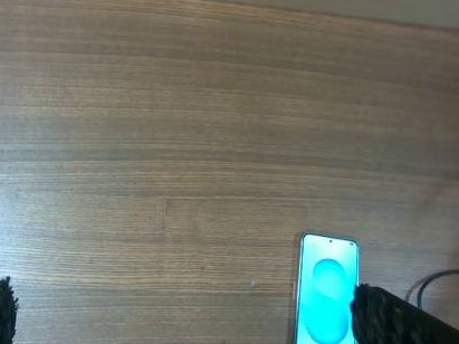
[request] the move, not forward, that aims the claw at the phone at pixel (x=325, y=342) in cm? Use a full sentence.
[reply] The end effector points straight at the phone at pixel (x=325, y=342) after shifting 15.1 centimeters to the right and 27.2 centimeters down.
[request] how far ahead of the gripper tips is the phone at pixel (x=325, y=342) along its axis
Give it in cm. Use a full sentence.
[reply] Ignoring sideways offset, the phone at pixel (x=325, y=342) is ahead of the fingertips along the approach axis by 20.8 centimeters.
